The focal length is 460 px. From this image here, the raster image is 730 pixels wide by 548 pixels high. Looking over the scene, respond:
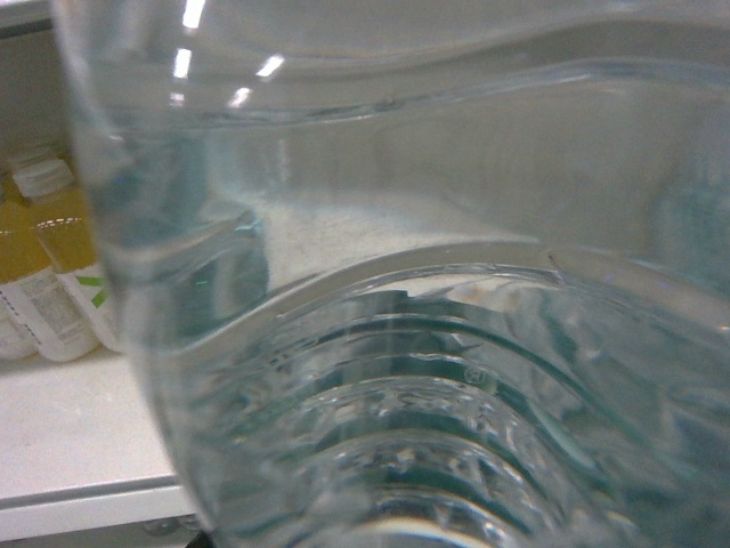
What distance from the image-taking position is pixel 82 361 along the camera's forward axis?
449 mm

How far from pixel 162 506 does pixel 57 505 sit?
0.076 meters

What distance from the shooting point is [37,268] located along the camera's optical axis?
391 millimetres

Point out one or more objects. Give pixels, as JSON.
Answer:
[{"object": "clear ribbed water bottle", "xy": [434, 343]}]

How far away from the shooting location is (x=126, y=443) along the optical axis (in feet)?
1.163

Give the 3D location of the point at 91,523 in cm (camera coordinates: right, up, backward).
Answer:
(-20.1, -17.0, -32.5)

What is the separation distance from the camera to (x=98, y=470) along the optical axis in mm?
338

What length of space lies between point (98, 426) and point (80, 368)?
0.309 feet

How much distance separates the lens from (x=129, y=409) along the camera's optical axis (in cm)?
38.5

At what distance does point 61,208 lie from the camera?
36.9cm

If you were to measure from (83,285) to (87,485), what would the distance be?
0.535ft

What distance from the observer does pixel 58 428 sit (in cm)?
38.1

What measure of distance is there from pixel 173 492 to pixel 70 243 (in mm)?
222

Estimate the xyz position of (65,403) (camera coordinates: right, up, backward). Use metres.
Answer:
(-0.274, -0.104, -0.405)

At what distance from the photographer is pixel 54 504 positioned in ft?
1.056
